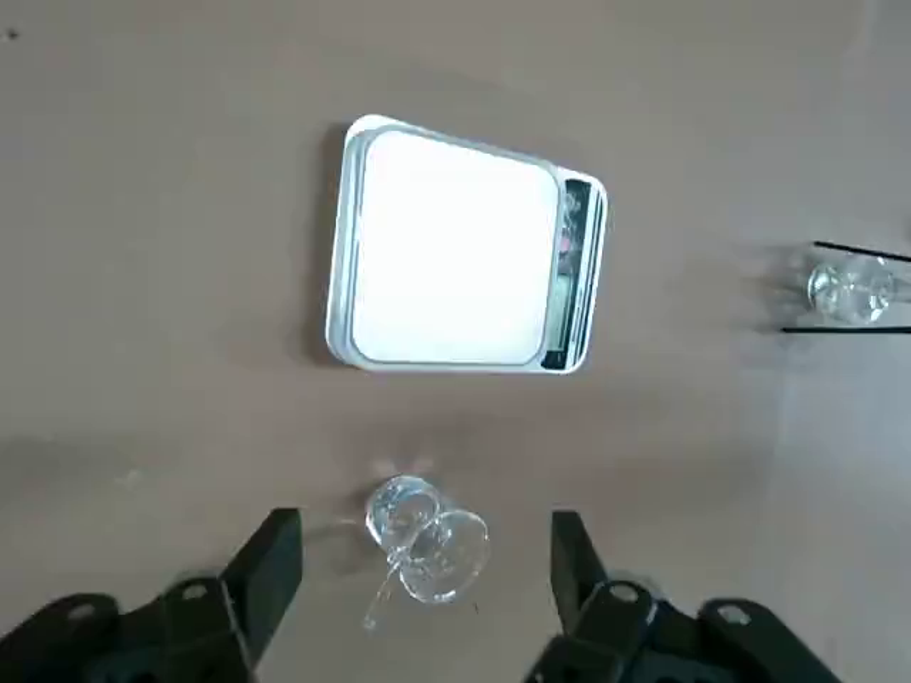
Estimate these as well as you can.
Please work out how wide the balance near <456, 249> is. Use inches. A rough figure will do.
about 6 in

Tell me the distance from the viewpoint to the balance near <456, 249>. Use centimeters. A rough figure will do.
about 34 cm

